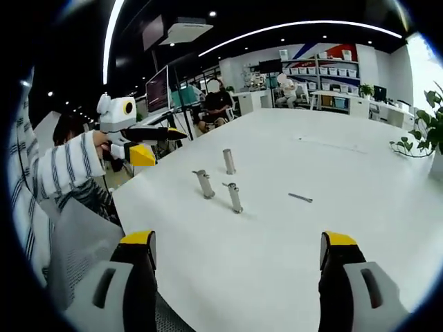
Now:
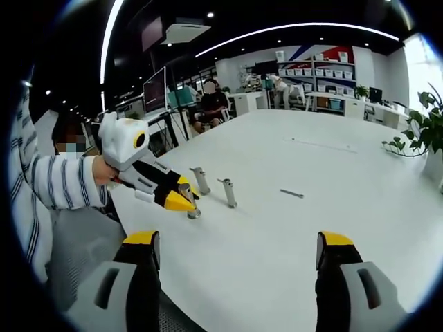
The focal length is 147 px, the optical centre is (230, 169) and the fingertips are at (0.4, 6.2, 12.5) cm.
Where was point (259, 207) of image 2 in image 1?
[266, 212]
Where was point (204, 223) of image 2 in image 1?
[208, 228]
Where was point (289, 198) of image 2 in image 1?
[296, 201]
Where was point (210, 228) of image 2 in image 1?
[214, 233]
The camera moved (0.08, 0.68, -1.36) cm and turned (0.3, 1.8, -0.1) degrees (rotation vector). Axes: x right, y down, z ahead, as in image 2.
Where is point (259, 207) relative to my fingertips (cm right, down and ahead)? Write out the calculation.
In image 1: (266, 212)
Lens distortion: small
With the camera's turn undone = (266, 212) rotated by (-0.3, -1.8, 0.1) degrees = (261, 213)
Shift in y = 213 - 207 = 6 px, too small to triangulate
Depth ≈ 27.4 cm
Right of the camera ≈ 5.6 cm
Down from the camera ≈ 7.5 cm
Offset = (right, down, depth) - fingertips = (5.6, 7.5, 27.4) - (0.4, 6.2, 12.5) = (5.2, 1.3, 14.9) cm
Would the fingertips close on that exact spot? no
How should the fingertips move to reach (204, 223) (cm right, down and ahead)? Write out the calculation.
In image 1: (208, 228)
Lens distortion: small
With the camera's turn undone = (208, 228) rotated by (-0.3, -1.8, 0.1) degrees = (203, 229)
Shift in y = 229 - 223 = 6 px, too small to triangulate
Depth ≈ 26.2 cm
Right of the camera ≈ -5.0 cm
Down from the camera ≈ 10.4 cm
Offset = (right, down, depth) - fingertips = (-5.0, 10.4, 26.2) - (0.4, 6.2, 12.5) = (-5.4, 4.2, 13.7) cm
Would the fingertips close on that exact spot? no
